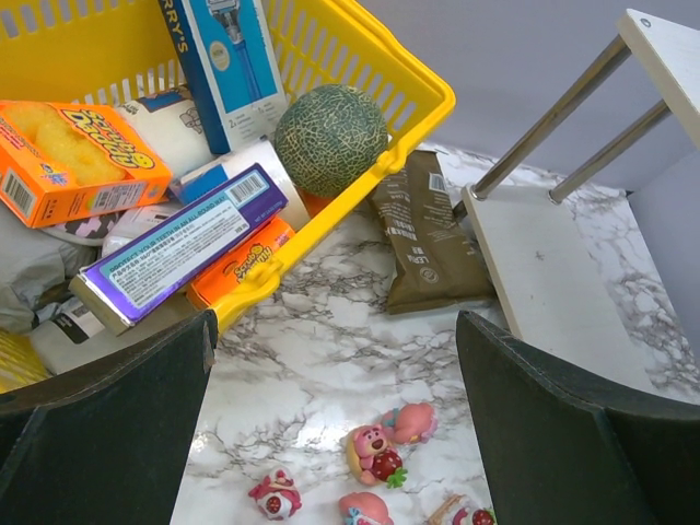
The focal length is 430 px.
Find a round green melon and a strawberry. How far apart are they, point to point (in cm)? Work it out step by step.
Round green melon: at (331, 136), depth ≈ 40.9 cm
Strawberry: at (387, 469), depth ≈ 43.0 cm
Gap in the image plane ≈ 33.4 cm
Depth gap = 43.0 - 40.9 = 2.1 cm
Total distance = √(gap in the image plane² + depth gap²) = √(33.4² + 2.1²) = 33.5 cm
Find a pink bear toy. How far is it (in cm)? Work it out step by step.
Pixel: (409, 426)
Edge pixels: (383, 426), (437, 421)
Apparent size = √((437 - 383)² + (426 - 421)²) = 54 px
Physical size ≈ 6.2 cm
Depth = focal length × physical size / apparent size = 430 × 6.2 / 54 = 49.4 cm
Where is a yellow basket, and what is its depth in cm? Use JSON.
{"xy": [71, 49], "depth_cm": 39.2}
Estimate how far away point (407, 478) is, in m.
0.48
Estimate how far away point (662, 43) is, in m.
0.41
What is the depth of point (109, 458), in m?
0.09
